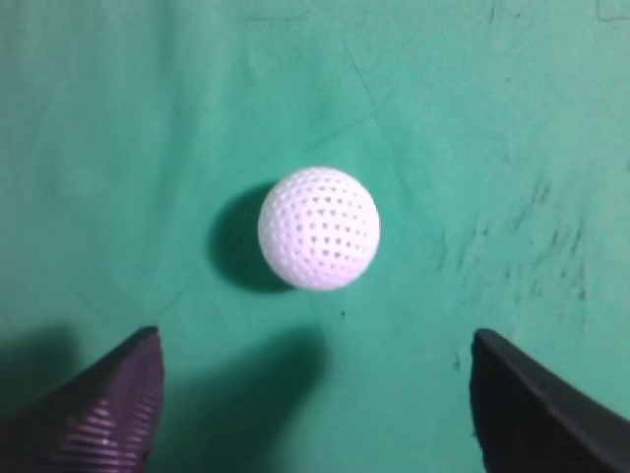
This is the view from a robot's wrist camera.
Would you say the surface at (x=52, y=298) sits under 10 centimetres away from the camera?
no
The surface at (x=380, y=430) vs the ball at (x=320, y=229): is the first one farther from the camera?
yes
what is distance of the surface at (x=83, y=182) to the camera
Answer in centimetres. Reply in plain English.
In camera coordinates, the surface at (x=83, y=182) has a depth of 18.9 centimetres.
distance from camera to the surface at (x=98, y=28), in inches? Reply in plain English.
The distance between the lens and the surface at (x=98, y=28) is 7.2 inches.
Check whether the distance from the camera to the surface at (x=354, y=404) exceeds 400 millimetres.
no
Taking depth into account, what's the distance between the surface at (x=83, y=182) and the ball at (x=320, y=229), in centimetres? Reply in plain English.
The ball at (x=320, y=229) lies at a distance from the surface at (x=83, y=182) of about 10.4 centimetres.
